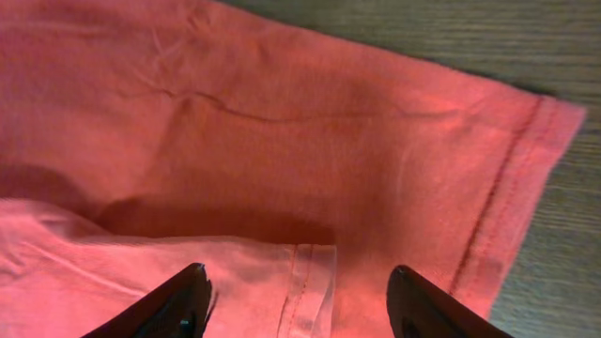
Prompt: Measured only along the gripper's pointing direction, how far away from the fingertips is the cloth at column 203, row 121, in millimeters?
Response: 67 mm.

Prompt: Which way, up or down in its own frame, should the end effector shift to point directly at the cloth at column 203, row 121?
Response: Up.

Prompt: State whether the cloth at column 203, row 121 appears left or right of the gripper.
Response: Left.

